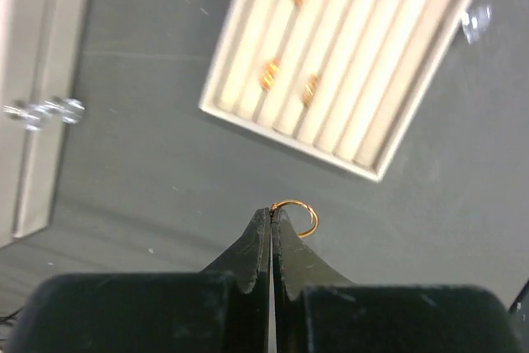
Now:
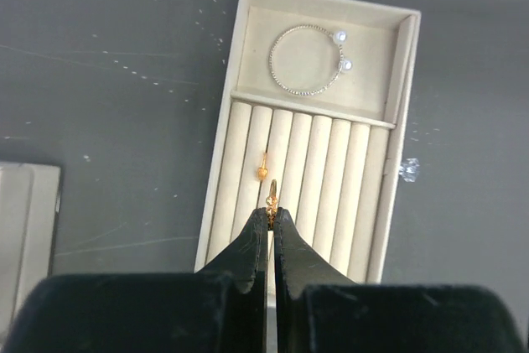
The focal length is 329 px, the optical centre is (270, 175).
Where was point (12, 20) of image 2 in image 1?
out of view
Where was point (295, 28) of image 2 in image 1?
out of view
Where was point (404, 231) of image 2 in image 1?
[445, 104]
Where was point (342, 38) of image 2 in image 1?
out of view
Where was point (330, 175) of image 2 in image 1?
[378, 14]
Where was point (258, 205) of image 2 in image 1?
[288, 34]
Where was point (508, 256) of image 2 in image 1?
out of view
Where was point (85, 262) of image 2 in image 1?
[109, 65]
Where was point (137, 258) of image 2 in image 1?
[157, 72]
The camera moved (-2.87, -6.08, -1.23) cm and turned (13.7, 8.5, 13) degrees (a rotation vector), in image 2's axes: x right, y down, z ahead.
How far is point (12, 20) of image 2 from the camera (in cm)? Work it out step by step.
Match in image 1: out of view, so can't triangulate
Depth by eye: about 26.0 cm
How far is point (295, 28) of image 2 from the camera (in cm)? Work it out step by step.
Match in image 1: out of view, so can't triangulate
Depth by eye: about 25.8 cm
